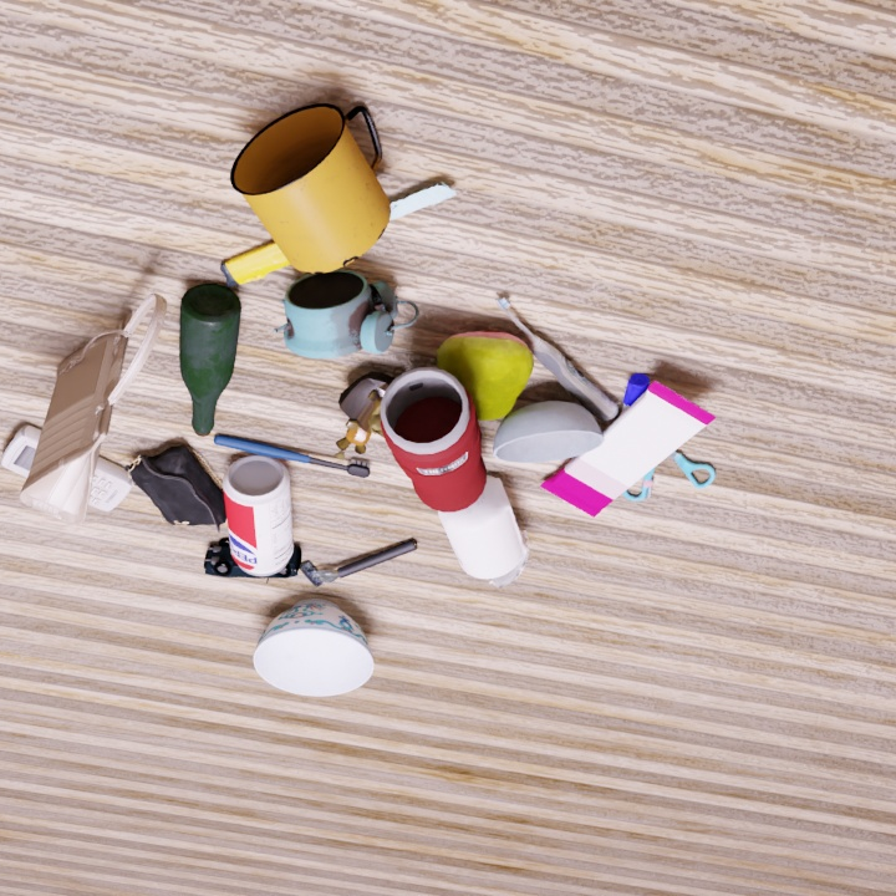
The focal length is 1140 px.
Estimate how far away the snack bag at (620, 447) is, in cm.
113.1
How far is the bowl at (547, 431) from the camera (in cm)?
111.0
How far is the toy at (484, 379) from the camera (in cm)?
107.3
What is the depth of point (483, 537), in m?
1.184
